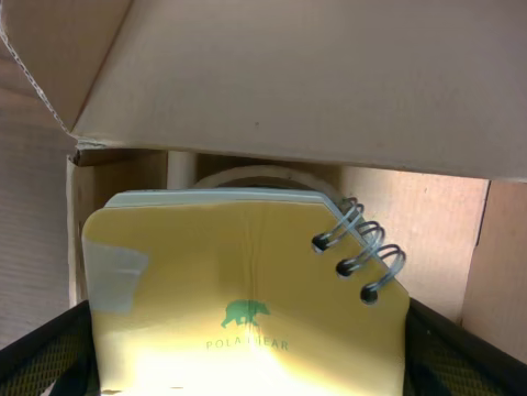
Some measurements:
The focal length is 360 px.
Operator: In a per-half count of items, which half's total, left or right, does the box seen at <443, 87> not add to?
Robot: Left.
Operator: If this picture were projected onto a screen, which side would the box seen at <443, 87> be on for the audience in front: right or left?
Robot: Right.
